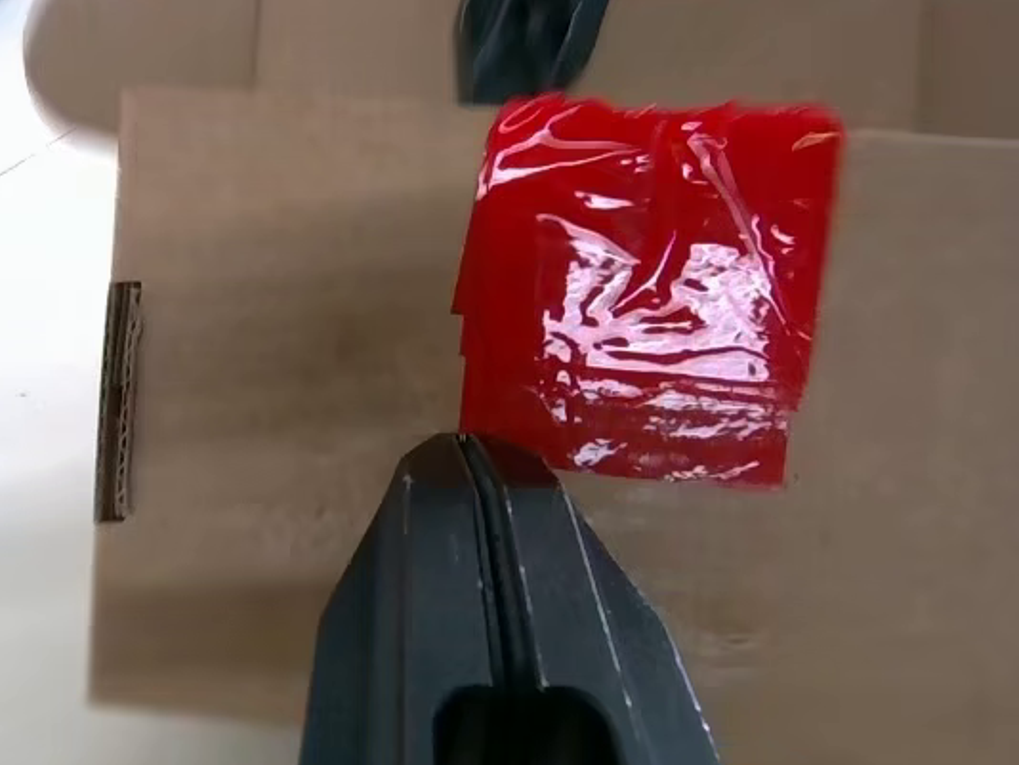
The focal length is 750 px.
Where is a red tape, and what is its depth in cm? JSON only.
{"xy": [644, 268], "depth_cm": 9.9}
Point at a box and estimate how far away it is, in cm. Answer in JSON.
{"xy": [838, 607], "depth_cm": 9.8}
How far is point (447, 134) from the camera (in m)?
0.103
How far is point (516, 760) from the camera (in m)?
0.060
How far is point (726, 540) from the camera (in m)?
0.098
